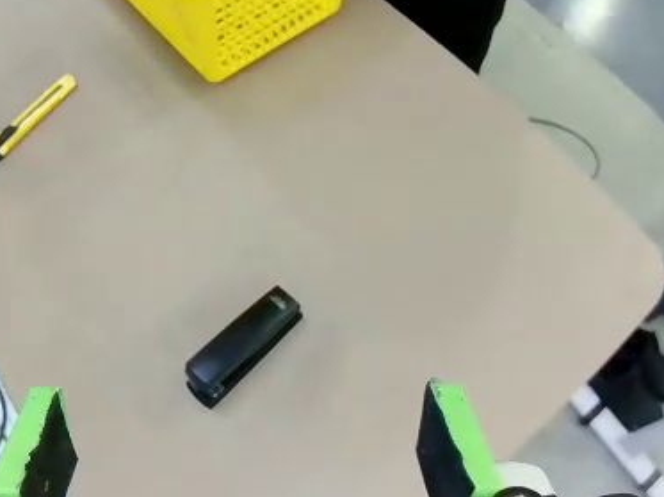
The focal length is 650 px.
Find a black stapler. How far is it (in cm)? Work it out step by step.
Location: (242, 346)
Endpoints: (191, 393), (289, 294)
Apparent size = √((289 − 191)² + (393 − 294)²) = 139 px
Physical size ≈ 11.8 cm
Depth = focal length × physical size / apparent size = 650 × 11.8 / 139 = 55.2 cm
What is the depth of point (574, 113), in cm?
171.6
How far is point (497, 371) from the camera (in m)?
0.532
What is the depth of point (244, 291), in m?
0.598
